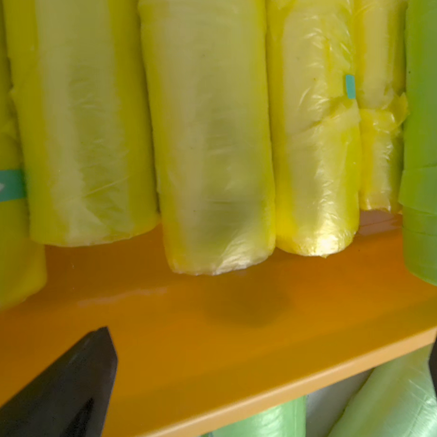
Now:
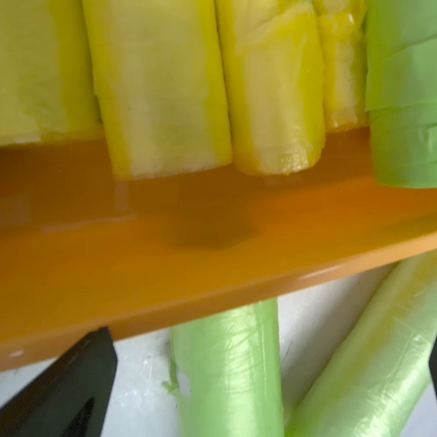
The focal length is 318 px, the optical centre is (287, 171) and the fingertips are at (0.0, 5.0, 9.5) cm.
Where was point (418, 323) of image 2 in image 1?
[430, 386]
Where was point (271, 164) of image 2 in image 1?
[310, 248]
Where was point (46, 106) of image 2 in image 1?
[116, 209]
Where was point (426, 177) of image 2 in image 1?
out of view
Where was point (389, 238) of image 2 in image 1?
[412, 322]
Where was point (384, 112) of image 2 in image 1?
[420, 214]
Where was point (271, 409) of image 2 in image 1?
out of view
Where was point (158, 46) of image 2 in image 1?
[221, 154]
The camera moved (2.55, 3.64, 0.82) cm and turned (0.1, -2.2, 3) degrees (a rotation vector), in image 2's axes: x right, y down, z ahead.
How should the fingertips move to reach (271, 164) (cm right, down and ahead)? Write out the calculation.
Match in image 1: (310, 248)
Lens distortion: small
Corrected for the turn = (310, 248) rotated by (-0.1, 2.2, -3) degrees = (326, 247)
Disparity in y = 247 − 164 = 83 px
Pixels from centre = 247 − 171 = 76 px
Depth = (focal length × move down − pixels from centre × move ahead) / disparity = (318 × 3.64 − 76 × 0.82) / 83 = (1157.52 − 62.32) / 83 = 1095.2 / 83 = 13.2 cm
Right of the camera = (x − centre x) × depth / focal length = (271 − 287) × 13.2 / 318 = -0.7 cm
Down from the camera = (y − centre y) × depth / focal length = (164 − 171) × 13.2 / 318 = -0.3 cm
From the fingertips = (right, down, depth) − fingertips = (-0.7, -0.3, 13.2) − (0.0, 5.0, 9.5) = (-0.7, -5.3, 3.7) cm
Between the fingers? no
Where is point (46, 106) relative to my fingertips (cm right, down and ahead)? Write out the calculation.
Match in image 1: (116, 209)
Lens distortion: small
Corrected for the turn = (116, 209) rotated by (-0.1, 2.2, -3) degrees = (134, 217)
Disparity in y = 217 − 106 = 111 px
Pixels from centre = 217 − 171 = 46 px
Depth = (focal length × move down − pixels from centre × move ahead) / disparity = (318 × 3.64 − 46 × 0.82) / 111 = (1157.52 − 37.72) / 111 = 1119.8 / 111 = 10.1 cm
Right of the camera = (x − centre x) × depth / focal length = (46 − 287) × 10.1 / 318 = -7.7 cm
Down from the camera = (y − centre y) × depth / focal length = (106 − 171) × 10.1 / 318 = -2.1 cm
From the fingertips = (right, down, depth) − fingertips = (-7.7, -2.1, 10.1) − (0.0, 5.0, 9.5) = (-7.7, -7.1, 0.6) cm
Between the fingers? no
